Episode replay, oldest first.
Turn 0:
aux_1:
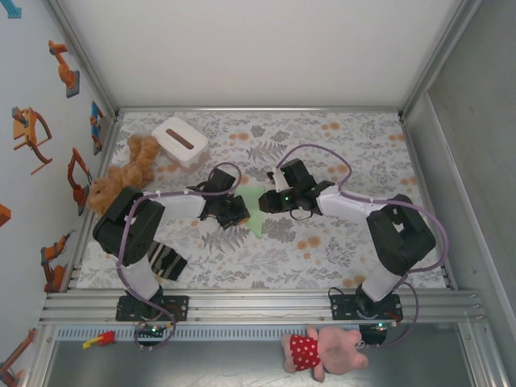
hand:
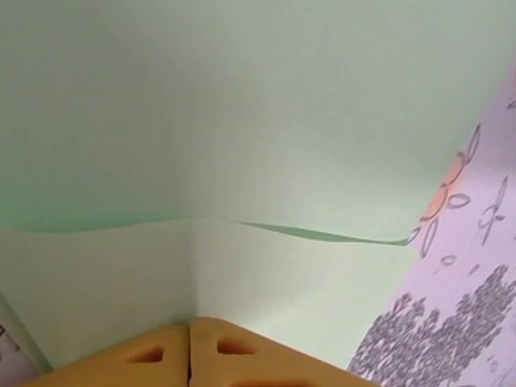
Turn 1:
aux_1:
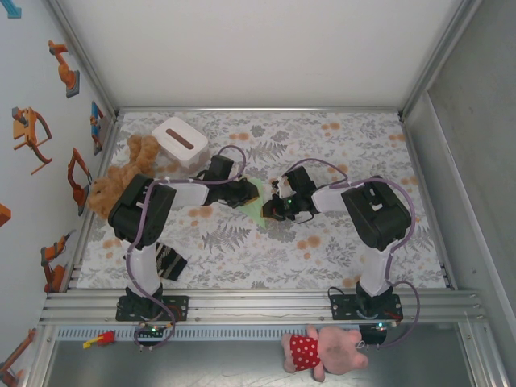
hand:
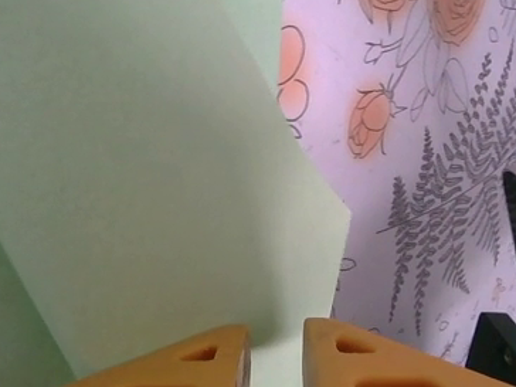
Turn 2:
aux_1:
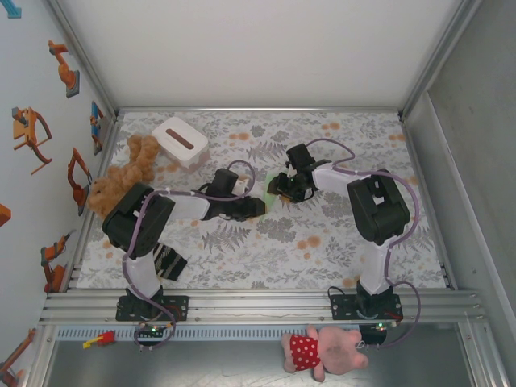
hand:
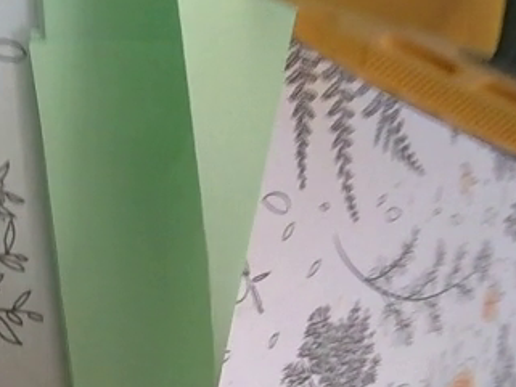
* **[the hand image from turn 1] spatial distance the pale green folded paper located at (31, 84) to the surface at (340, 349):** 0.056 meters
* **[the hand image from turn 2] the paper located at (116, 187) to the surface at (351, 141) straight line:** 0.084 meters
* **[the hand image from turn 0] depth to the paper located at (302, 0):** 0.078 meters
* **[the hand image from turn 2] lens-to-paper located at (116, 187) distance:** 0.092 meters
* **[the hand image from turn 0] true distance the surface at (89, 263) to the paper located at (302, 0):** 0.045 meters
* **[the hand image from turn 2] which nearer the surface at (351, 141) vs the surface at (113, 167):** the surface at (113, 167)
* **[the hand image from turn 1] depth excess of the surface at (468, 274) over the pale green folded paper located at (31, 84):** 0.156 meters
